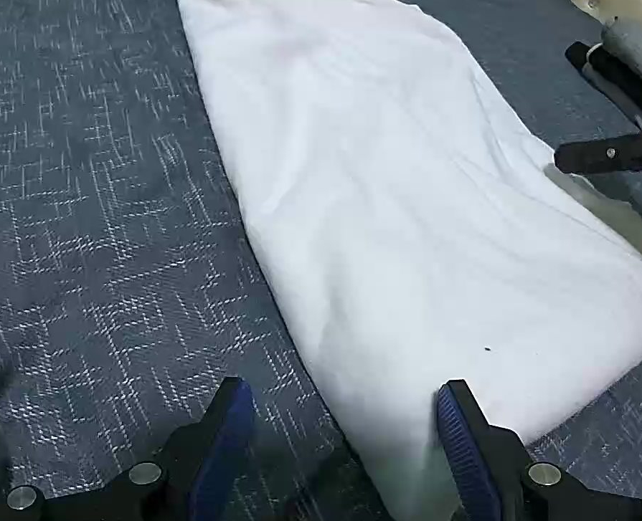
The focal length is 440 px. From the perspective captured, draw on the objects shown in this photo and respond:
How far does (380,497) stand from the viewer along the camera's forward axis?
0.13m

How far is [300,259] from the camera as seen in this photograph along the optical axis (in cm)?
15.6

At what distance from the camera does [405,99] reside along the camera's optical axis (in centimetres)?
23.2

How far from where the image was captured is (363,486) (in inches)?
5.18

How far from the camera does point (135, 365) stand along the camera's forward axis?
0.436 feet

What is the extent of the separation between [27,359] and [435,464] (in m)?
0.13

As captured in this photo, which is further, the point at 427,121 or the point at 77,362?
the point at 427,121

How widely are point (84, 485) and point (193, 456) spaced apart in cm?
5.7

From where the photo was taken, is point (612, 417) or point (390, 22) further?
point (390, 22)

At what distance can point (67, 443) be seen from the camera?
0.11 metres

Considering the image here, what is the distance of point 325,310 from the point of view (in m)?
0.15

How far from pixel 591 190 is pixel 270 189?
205 millimetres

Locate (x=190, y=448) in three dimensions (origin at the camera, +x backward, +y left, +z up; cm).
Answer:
(-8.4, 2.7, -3.9)

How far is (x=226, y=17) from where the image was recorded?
226 mm

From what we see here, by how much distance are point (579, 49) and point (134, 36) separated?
1.779 ft

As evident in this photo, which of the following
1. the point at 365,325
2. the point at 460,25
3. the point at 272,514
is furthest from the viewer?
the point at 460,25

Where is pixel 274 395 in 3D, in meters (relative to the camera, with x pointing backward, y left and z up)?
(-0.142, 0.016, -0.044)

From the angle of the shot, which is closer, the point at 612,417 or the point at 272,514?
the point at 272,514

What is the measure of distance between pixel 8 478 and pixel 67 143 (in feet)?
0.43

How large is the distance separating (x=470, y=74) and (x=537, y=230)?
5.78 inches

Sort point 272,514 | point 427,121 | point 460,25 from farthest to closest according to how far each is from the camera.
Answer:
point 460,25
point 427,121
point 272,514

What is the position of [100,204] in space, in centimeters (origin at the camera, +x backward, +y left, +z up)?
(-15.4, 8.4, 2.1)

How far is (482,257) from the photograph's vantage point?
0.563 feet
